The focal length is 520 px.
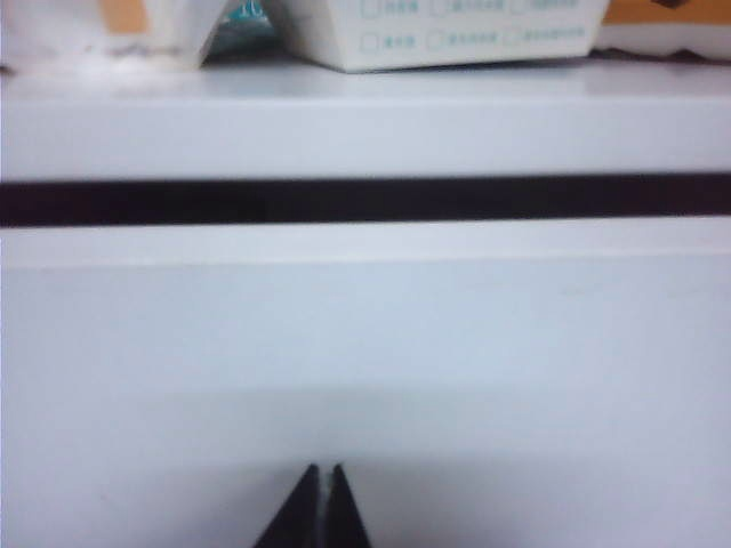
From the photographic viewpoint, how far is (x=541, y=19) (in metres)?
0.20

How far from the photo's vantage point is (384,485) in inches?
4.26

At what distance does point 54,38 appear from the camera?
16.9 cm

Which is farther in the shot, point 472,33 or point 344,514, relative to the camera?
point 472,33

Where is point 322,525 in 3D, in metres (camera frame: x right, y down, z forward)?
(-0.009, 0.042, 0.087)

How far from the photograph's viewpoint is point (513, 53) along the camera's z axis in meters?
0.20

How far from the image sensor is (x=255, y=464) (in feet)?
0.34

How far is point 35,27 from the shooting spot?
16.7cm

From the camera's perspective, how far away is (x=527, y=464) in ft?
0.37

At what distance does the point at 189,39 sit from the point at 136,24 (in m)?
0.02

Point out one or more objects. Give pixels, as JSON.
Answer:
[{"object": "dark strip", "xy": [366, 199]}]

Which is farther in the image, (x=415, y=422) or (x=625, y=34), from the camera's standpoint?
(x=625, y=34)

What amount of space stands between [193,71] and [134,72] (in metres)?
0.02

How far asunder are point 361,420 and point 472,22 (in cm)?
15.3

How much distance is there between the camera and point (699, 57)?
0.799 ft

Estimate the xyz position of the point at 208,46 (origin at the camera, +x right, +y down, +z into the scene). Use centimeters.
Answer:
(-6.4, -8.8, 20.0)
